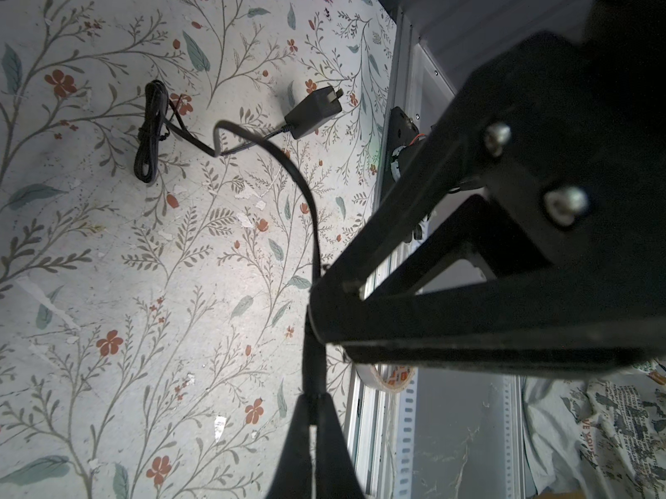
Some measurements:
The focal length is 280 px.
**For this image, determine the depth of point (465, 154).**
7.6 cm

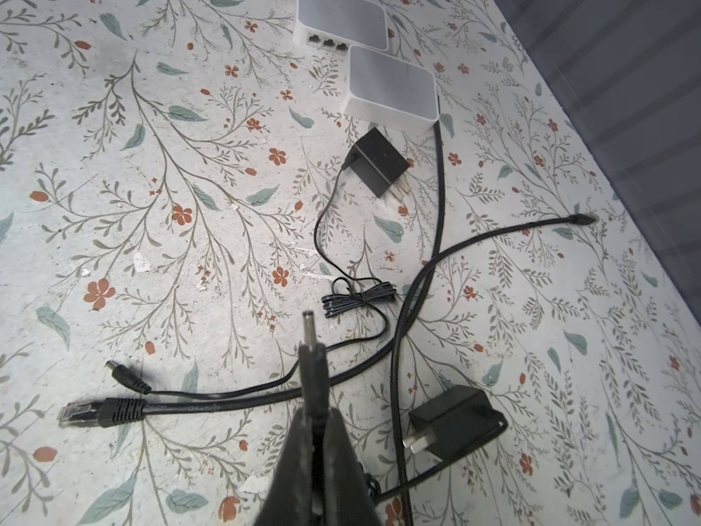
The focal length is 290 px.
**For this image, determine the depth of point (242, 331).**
21.0 cm

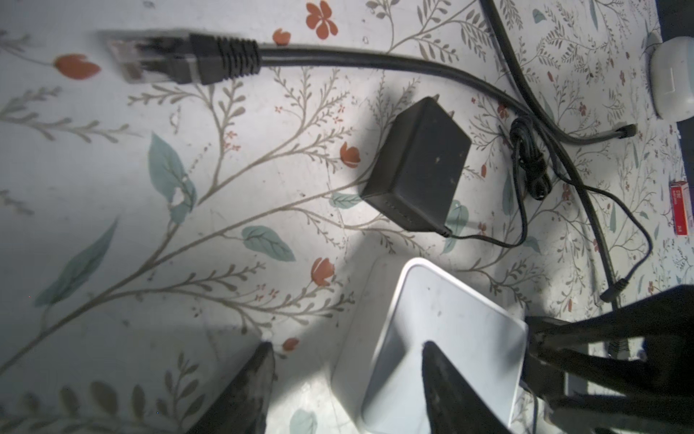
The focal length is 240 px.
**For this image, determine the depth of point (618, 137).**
27.2 cm

